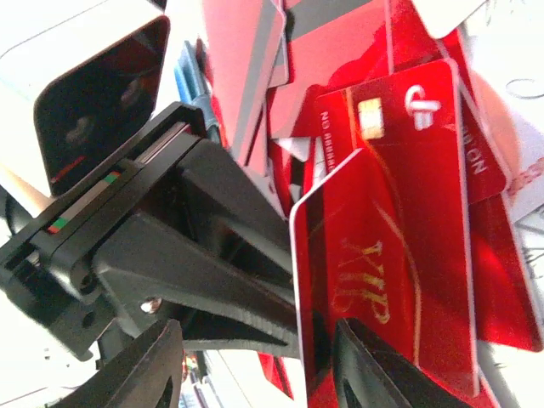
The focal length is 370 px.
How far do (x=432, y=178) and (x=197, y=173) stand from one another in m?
0.08

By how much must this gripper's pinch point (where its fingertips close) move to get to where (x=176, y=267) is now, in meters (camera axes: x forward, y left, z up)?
(0.013, 0.026, 0.016)

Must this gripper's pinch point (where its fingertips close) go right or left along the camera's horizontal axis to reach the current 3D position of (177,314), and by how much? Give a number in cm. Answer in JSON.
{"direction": "left", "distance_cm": 3.3}

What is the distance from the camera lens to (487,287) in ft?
0.29

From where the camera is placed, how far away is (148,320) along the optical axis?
0.13m

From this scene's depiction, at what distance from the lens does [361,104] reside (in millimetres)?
111

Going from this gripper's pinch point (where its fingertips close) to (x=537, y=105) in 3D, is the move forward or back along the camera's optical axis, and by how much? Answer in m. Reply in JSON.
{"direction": "back", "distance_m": 0.022}

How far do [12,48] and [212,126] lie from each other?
0.17 metres

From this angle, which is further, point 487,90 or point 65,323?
point 65,323

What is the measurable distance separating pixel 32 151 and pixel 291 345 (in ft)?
0.30

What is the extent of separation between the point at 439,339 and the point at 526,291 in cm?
3.0

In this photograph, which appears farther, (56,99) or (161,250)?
(161,250)

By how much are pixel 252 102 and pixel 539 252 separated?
12.9 centimetres

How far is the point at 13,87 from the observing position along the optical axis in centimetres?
6.9

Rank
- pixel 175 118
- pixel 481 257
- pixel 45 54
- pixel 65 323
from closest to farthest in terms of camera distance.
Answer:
pixel 45 54 < pixel 481 257 < pixel 65 323 < pixel 175 118

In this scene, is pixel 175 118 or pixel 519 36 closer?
pixel 519 36

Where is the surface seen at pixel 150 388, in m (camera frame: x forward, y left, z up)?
(0.070, 0.024, -0.036)

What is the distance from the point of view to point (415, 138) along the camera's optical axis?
96 mm

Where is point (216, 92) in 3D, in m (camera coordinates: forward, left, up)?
(0.212, 0.033, 0.065)

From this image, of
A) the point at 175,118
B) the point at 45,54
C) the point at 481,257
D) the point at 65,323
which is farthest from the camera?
the point at 175,118

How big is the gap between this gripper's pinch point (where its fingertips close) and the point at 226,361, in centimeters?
30.5

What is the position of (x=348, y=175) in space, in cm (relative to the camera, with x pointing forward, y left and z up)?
(10.2, -2.1, 0.8)

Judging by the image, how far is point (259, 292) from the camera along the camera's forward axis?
112mm

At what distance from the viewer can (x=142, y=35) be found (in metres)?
0.09

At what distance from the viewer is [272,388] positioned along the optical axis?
258 millimetres

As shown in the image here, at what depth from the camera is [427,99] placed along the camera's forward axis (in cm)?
9.1

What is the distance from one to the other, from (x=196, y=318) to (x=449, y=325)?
3.40 inches
